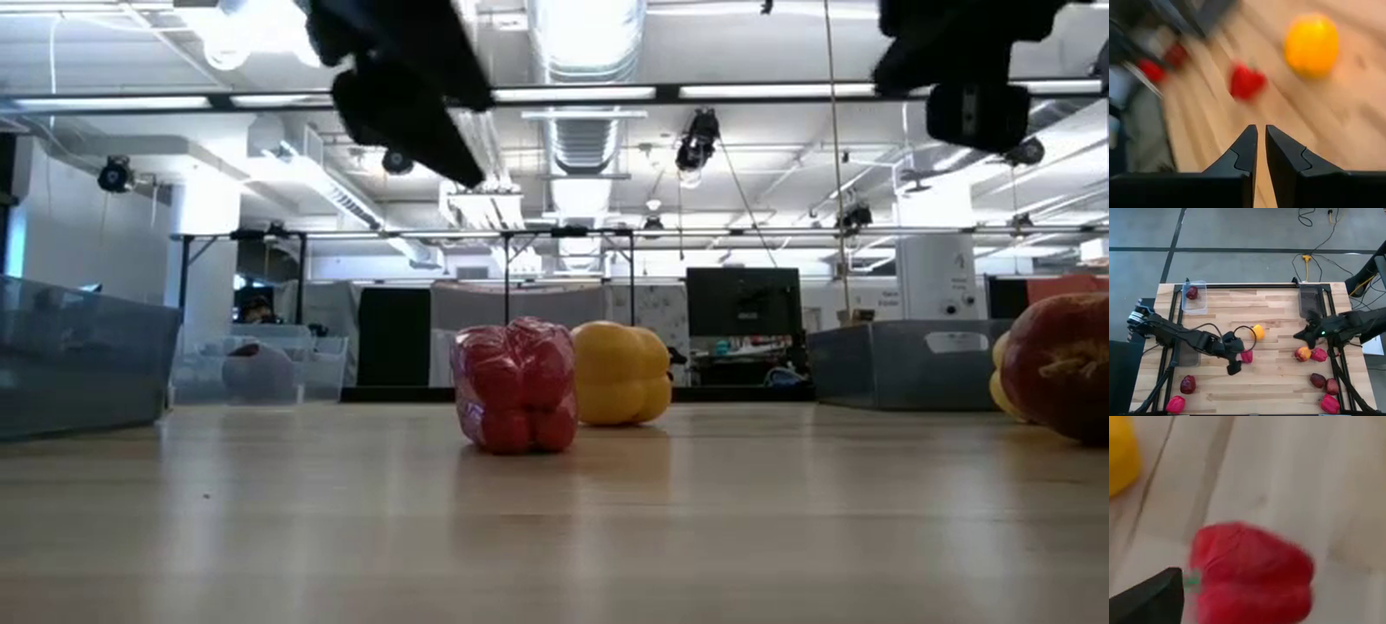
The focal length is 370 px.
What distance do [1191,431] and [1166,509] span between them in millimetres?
65

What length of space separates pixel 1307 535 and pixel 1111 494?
0.459 feet

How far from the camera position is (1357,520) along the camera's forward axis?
0.874 ft

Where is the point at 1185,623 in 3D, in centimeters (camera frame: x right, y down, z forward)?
(-3.9, 6.6, 24.2)

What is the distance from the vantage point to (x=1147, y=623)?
3.30 inches

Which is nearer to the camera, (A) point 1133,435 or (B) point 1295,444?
(A) point 1133,435

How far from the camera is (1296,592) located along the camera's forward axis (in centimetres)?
20.6

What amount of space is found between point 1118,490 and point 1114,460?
0.032 m

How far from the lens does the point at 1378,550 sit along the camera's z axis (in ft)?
0.852

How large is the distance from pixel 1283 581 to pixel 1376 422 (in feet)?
0.548

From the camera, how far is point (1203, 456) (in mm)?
279

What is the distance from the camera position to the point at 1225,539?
0.652 feet

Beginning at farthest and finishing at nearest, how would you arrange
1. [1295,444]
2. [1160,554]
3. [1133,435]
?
[1295,444] → [1160,554] → [1133,435]

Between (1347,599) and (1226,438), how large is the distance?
0.147 m

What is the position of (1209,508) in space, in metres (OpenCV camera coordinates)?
(-0.026, -0.008, 0.266)

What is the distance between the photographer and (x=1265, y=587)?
19.8 centimetres

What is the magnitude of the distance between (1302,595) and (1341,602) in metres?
0.053

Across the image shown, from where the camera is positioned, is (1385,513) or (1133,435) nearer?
(1133,435)

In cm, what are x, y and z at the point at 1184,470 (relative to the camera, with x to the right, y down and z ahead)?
(-4.5, -3.6, 27.4)

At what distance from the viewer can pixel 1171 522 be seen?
0.262 meters

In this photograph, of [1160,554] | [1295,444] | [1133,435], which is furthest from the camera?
[1295,444]

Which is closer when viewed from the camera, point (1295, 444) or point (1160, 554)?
point (1160, 554)

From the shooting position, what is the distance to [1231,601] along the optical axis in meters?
0.189
